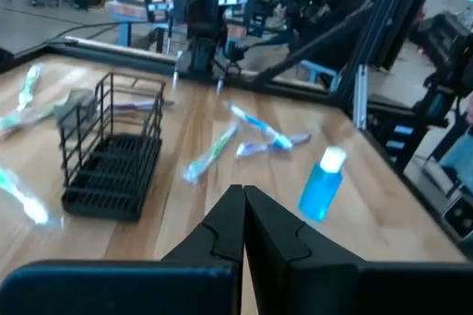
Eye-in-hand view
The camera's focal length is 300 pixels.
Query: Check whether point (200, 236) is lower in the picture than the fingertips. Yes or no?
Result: Yes.
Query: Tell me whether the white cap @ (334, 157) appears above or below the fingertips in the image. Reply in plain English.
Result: In the image, the white cap @ (334, 157) is above the fingertips.
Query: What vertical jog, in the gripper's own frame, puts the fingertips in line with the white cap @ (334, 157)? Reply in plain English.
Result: For the arm to point straight at the white cap @ (334, 157), its up/down shift in the gripper frame is 2.3 inches down.
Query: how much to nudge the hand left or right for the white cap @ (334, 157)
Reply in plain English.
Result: My estimate is 4.7 inches right.
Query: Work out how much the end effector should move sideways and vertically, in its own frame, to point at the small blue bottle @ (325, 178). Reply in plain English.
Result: The gripper should go 4.5 inches right and 3.4 inches down.
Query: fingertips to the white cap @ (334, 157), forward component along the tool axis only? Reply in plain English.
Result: 8.0 inches.
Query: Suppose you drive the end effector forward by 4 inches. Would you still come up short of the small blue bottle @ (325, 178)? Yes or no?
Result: yes
